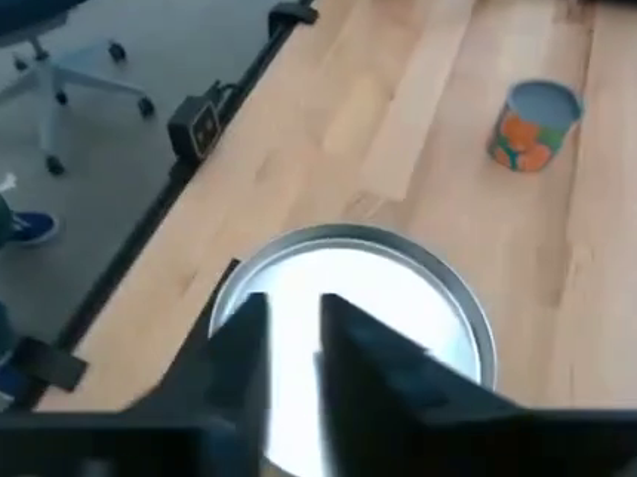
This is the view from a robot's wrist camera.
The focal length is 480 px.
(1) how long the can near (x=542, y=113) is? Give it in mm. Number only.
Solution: 83
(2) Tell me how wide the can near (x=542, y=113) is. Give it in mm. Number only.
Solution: 57
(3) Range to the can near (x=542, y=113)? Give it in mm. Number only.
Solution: 418
